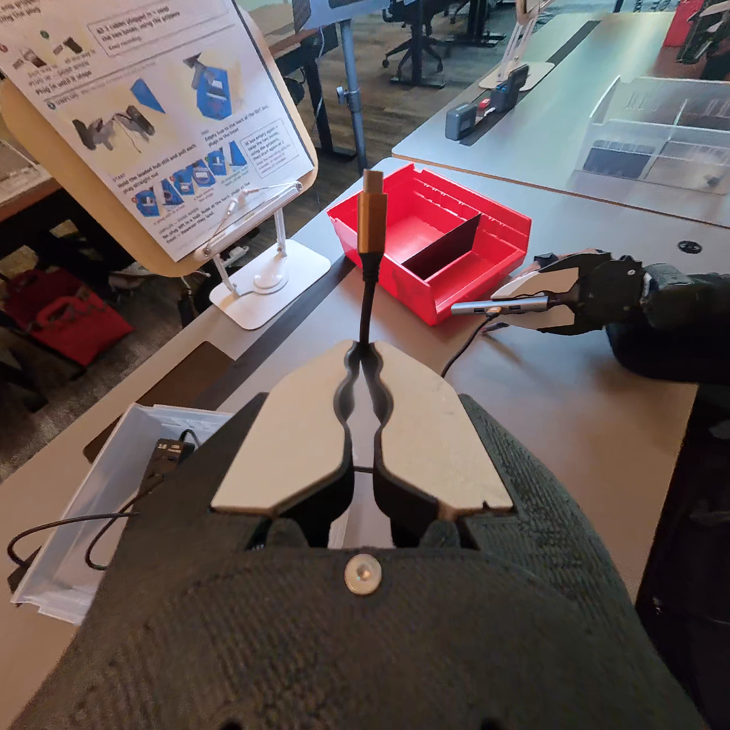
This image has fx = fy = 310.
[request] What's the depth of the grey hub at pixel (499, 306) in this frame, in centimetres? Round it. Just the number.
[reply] 37
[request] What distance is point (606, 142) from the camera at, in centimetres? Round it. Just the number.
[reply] 62
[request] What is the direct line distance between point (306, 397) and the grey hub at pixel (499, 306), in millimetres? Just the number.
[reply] 340
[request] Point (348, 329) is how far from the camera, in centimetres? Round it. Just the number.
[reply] 54
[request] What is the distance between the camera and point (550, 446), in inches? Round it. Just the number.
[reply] 16
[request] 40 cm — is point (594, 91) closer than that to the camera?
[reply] Nope.
